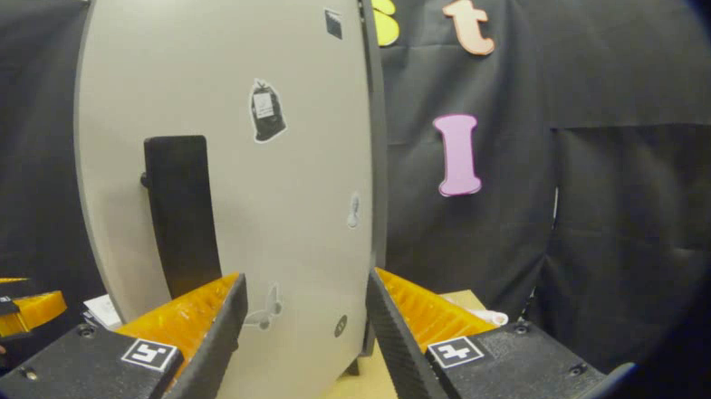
Question: Which of the spot at [443, 362] and the spot at [210, 121] is at the greater distance from the camera?
Answer: spot at [210, 121]

Question: How far into the scene is the spot at [412, 23], counting from the camera in inches? Digits only.
Answer: 31.5

Question: Which is nearer to us in this shot, the spot at [135, 121] or the spot at [101, 324]?
Answer: spot at [135, 121]

Question: depth check: the spot at [238, 81] vs the spot at [397, 361], which is farther
Answer: spot at [238, 81]

